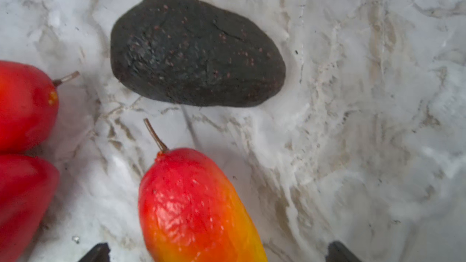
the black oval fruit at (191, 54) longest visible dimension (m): 0.085
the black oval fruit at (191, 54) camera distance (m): 0.111
